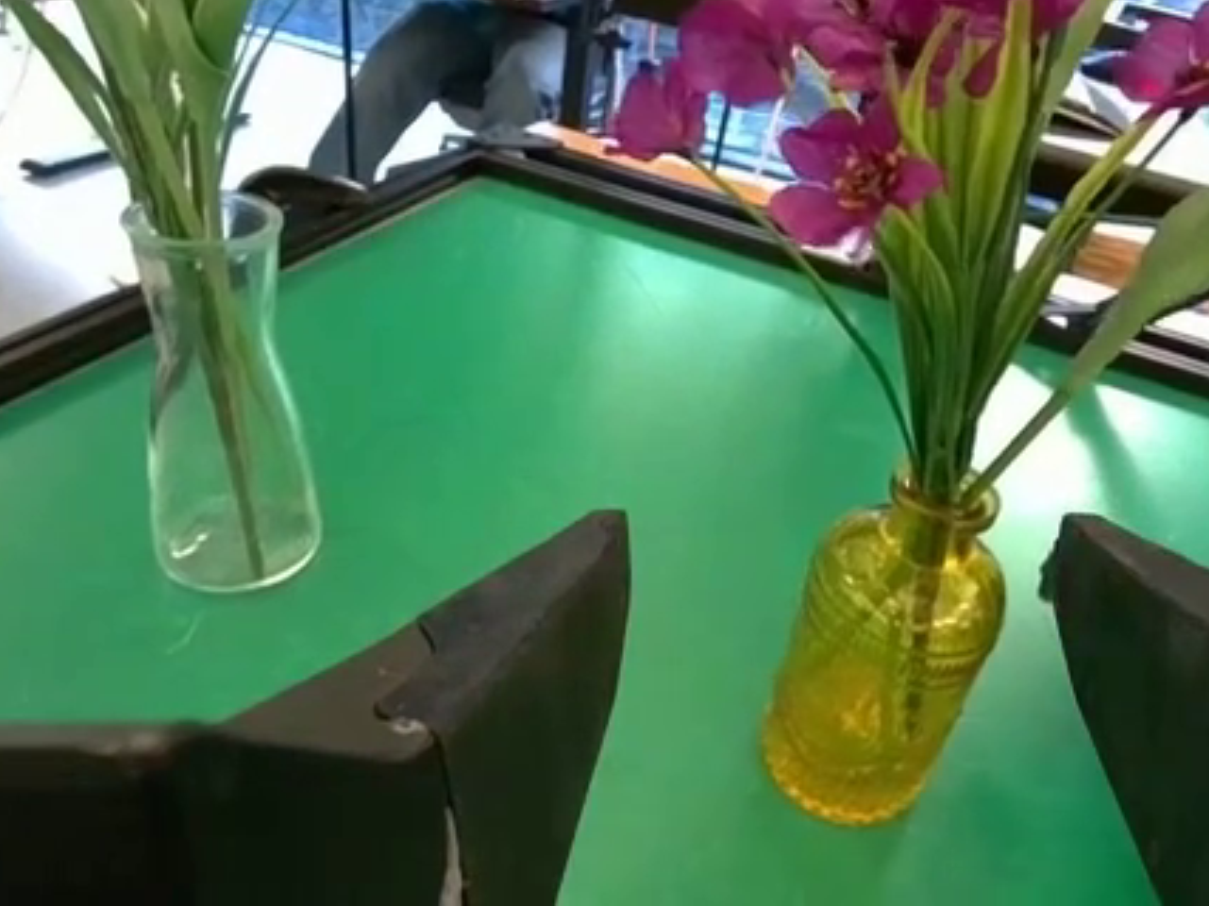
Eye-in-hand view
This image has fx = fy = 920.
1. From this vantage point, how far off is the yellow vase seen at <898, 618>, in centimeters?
Roughly 26.8 centimeters from the viewpoint.
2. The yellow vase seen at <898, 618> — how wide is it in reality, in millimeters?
Probably around 57 millimeters.
